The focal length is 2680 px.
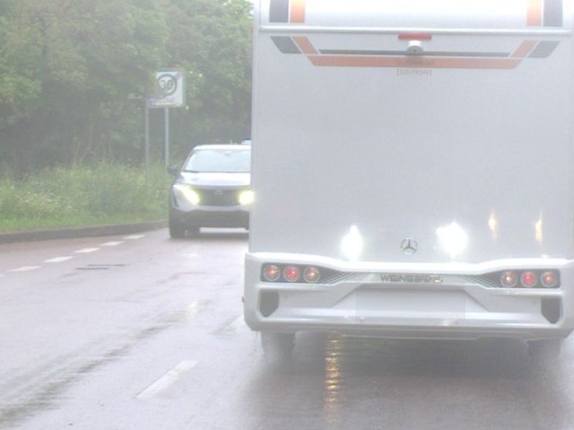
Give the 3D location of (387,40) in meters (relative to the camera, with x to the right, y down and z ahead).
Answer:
(0.66, -1.14, 17.56)

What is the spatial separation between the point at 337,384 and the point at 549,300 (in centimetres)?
149

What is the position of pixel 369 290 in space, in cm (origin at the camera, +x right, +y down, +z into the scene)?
(54, 49, 1752)

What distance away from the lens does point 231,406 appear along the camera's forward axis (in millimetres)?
15651

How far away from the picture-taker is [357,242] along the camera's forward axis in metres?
17.6

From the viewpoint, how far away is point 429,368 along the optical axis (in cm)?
1758

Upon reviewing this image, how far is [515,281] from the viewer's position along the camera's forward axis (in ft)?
57.3

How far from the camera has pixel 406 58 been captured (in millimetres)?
17548

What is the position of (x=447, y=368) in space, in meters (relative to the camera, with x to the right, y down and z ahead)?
(1.06, 1.00, 17.58)

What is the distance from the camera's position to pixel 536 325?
17487 mm

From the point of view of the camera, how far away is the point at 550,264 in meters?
17.5

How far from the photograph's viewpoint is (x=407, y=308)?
57.4 feet

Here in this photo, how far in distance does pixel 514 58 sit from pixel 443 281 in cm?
153

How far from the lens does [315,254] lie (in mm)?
17569

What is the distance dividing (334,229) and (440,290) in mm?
810
